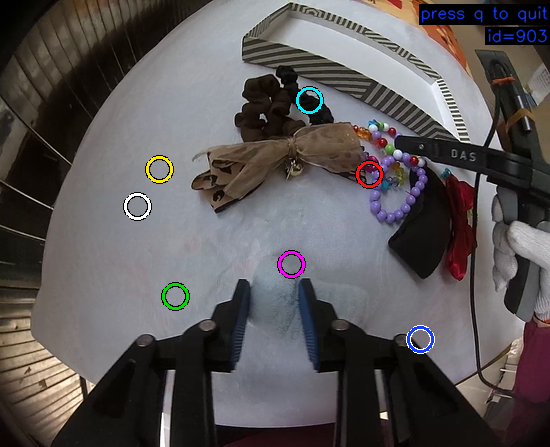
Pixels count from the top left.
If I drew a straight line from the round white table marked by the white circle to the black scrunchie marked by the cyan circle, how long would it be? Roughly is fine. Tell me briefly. Roughly 159 mm in a straight line.
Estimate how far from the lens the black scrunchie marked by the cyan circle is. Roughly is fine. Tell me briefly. That's 145 mm.
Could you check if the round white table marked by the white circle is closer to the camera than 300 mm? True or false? True.
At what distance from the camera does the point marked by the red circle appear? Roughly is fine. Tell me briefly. 178 mm, roughly.
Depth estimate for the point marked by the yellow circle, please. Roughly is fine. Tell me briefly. Around 146 mm.
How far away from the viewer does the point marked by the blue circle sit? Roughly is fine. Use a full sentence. The camera is 154 mm from the point marked by the blue circle.
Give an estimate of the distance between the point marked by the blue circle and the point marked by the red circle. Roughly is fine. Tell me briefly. Straight line: 173 mm.
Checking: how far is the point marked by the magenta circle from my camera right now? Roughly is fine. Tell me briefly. Maybe 149 mm.
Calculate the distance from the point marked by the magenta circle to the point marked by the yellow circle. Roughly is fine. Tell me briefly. About 127 mm.
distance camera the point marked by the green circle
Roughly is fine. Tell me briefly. Roughly 130 mm.
